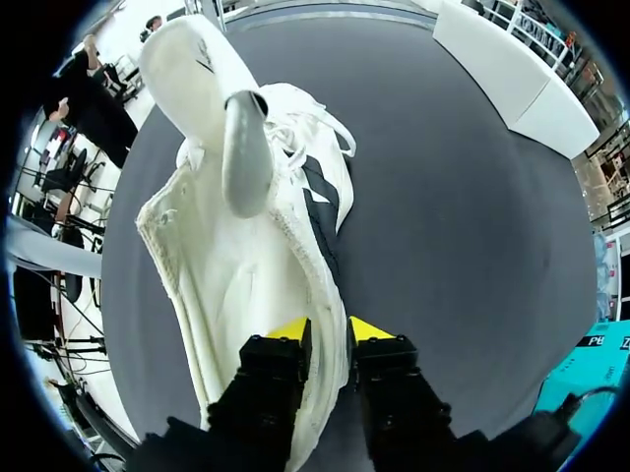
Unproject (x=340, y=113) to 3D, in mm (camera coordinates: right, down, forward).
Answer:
(12, -148, 206)

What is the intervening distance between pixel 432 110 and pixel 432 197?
138 millimetres

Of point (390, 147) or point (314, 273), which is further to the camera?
point (390, 147)

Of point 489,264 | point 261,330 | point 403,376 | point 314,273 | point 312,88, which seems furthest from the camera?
point 312,88

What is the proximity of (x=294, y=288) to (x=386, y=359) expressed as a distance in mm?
83

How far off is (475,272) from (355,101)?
235mm

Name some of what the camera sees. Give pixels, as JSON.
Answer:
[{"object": "tongue", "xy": [198, 80]}]

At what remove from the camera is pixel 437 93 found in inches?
8.55

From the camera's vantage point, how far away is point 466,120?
0.20m

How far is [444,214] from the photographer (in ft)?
0.57

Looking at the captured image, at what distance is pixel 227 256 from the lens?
14.4 cm

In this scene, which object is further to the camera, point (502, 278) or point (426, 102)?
point (426, 102)

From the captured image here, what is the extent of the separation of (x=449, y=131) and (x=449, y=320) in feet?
0.71

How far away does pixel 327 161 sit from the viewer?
0.16 m

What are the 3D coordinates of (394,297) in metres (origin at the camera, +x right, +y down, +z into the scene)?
(0.053, 0.046, 0.160)

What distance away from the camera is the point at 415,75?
0.750 feet

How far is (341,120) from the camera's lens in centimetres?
20.3

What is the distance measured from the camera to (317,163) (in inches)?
6.09
